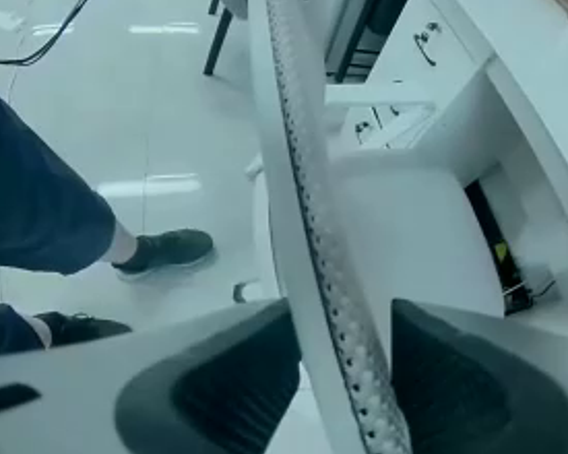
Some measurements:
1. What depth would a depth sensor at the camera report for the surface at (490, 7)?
417 millimeters
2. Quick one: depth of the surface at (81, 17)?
1107 millimeters
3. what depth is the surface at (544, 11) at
497 millimeters
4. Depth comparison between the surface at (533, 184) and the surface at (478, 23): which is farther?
the surface at (533, 184)
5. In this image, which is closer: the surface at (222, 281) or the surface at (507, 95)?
the surface at (507, 95)
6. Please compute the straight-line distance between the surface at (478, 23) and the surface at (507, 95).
138 millimeters
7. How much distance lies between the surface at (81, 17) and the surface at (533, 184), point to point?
1898 millimeters
